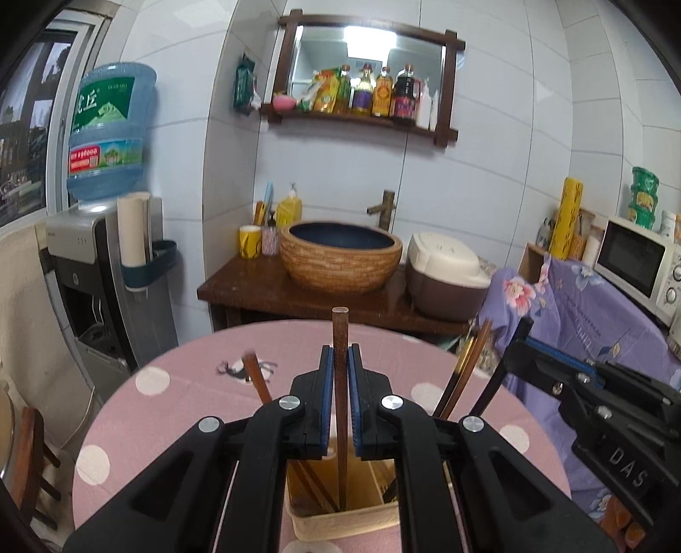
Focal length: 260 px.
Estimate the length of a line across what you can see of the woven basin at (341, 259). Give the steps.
True size ≈ 34.1 cm
Edge pixels: (279, 251), (397, 266)
Size in pixels = √((397 - 279)² + (266 - 251)²) = 119 px
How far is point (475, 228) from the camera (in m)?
1.017
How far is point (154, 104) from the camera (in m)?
0.485
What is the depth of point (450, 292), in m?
0.606
